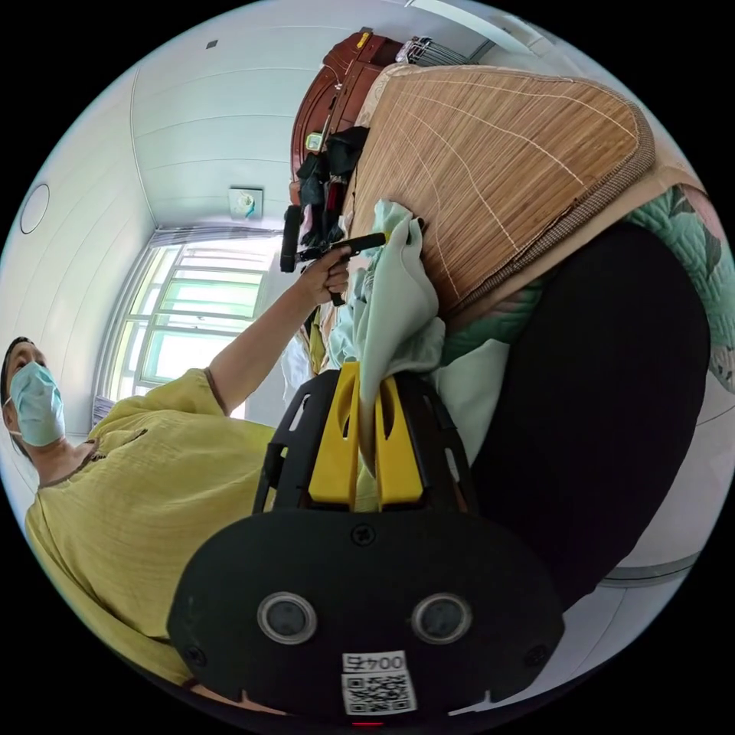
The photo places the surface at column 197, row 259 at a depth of 7.6 feet.
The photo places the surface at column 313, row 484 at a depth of 0.2 feet.
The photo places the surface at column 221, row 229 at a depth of 7.4 feet.
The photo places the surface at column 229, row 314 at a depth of 7.7 feet.
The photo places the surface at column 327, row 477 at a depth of 0.2 feet.
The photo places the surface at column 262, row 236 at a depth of 8.1 feet.
